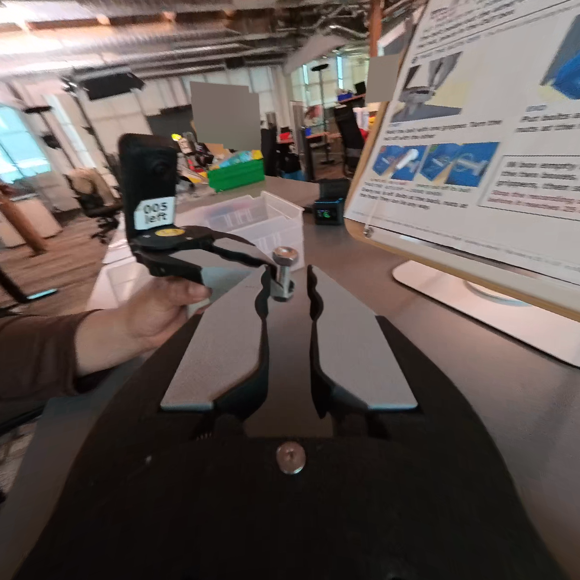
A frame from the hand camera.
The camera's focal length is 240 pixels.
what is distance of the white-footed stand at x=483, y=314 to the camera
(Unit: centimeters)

26.4 centimeters

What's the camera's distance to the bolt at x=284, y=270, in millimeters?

176 millimeters

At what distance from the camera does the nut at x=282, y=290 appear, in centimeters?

17.9 centimeters

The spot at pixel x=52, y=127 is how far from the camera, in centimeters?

483.8 centimeters

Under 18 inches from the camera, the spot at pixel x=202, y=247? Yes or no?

yes

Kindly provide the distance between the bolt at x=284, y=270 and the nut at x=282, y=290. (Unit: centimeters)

1.5 centimeters

